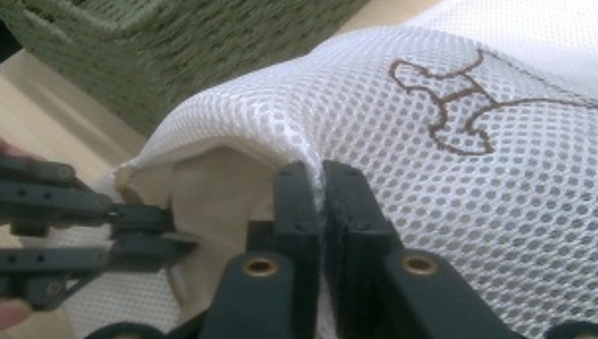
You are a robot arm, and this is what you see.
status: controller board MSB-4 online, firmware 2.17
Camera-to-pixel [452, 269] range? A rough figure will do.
7 centimetres
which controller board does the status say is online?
MSB-4
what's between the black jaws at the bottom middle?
a folded edge of the white mesh fabric is between the jaws.
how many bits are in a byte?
eight bits
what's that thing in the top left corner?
it's a green woven basket.
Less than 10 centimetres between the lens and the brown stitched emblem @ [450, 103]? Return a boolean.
False
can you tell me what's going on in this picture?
black gripper jaws are holding the edge of a white mesh bag with brown stitching, with a green woven basket behind it and another black gripper at the left.
